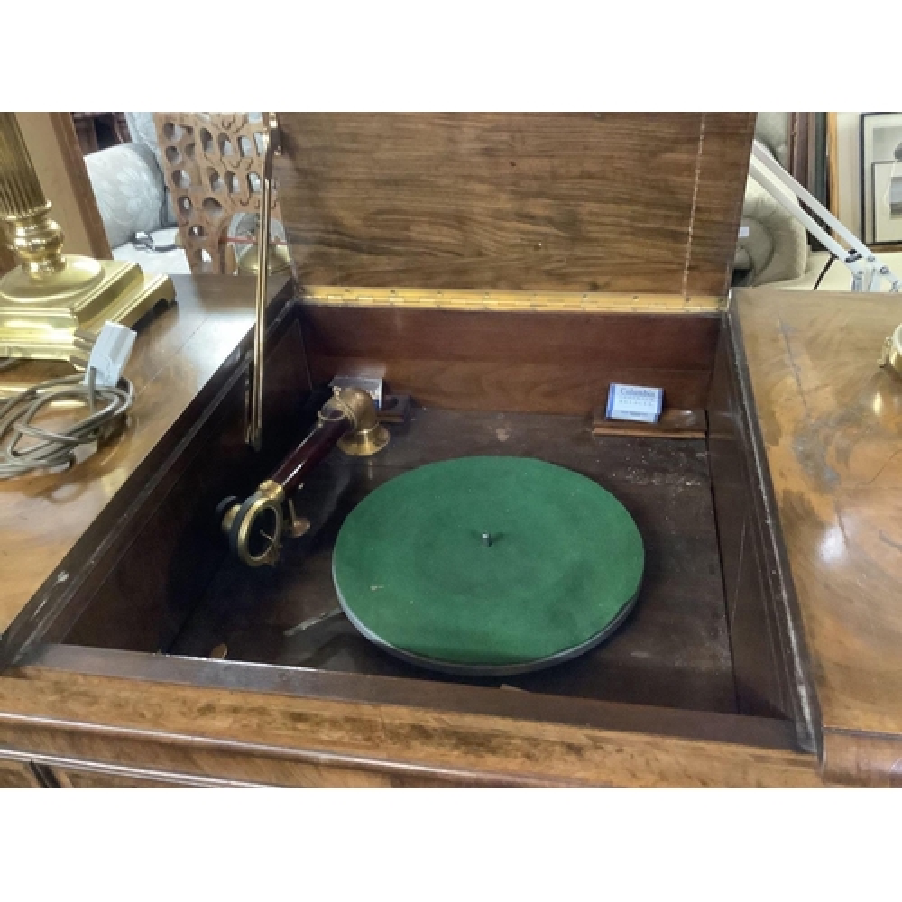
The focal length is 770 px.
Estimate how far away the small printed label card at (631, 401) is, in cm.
126.0
